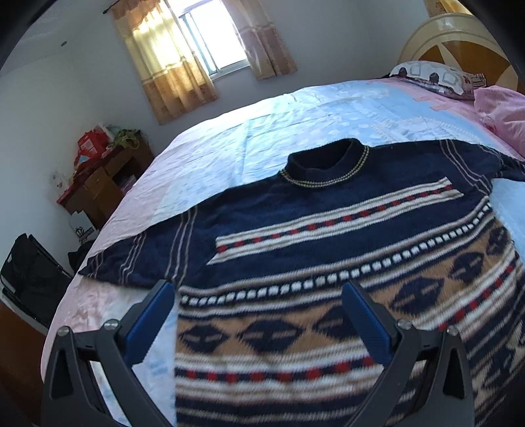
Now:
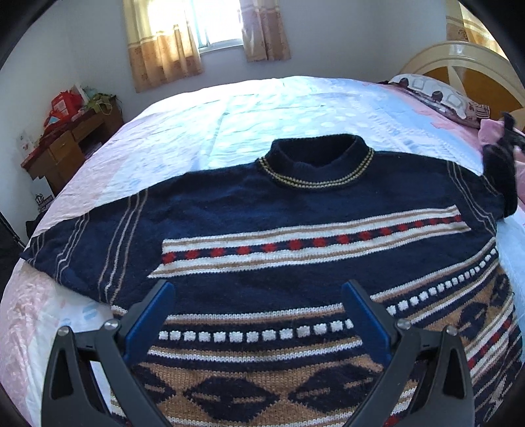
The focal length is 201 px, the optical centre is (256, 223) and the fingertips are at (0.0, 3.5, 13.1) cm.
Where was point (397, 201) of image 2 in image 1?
[391, 183]
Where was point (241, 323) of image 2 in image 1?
[277, 281]
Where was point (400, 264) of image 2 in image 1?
[394, 229]
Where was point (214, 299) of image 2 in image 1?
[257, 268]
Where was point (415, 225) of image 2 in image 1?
[407, 199]
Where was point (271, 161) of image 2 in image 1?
[289, 171]
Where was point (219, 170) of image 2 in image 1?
[251, 184]
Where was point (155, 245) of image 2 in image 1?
[209, 242]
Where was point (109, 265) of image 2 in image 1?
[173, 263]
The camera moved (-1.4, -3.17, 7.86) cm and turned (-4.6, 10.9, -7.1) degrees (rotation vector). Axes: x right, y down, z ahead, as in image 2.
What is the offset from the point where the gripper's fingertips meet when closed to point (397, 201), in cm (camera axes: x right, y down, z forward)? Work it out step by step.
In image 1: (391, 183)
Lens distortion: significant, but it mostly cancels in the depth
Corrected for the turn = (391, 183) rotated by (4.6, -10.9, 7.1) degrees = (347, 184)
Shift in x = 347 - 397 = -50 px
Pixels from centre = 347 - 256 = 91 px
Depth = (focal length · move right - pixels from centre · move ahead) / shift = (201 · (-1.4) - 91 · 7.86) / (-50) = (-281.4 - 715.26) / (-50) = -996.66 / (-50) = 19.9 cm
Right of the camera ≈ 17.2 cm
Down from the camera ≈ -2.7 cm
From the fingertips = (right, down, depth) - fingertips = (17.2, -2.7, 19.9) - (0.0, 3.5, 13.1) = (17.2, -6.2, 6.8) cm
Between the fingers? no
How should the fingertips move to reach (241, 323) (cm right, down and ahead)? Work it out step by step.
In image 1: (277, 281)
Lens distortion: too large to triangulate
Depth ≈ 14.3 cm
Right of the camera ≈ -1.1 cm
Down from the camera ≈ 7.8 cm
From the fingertips = (right, down, depth) - fingertips = (-1.1, 7.8, 14.3) - (0.0, 3.5, 13.1) = (-1.1, 4.3, 1.2) cm
Between the fingers? no
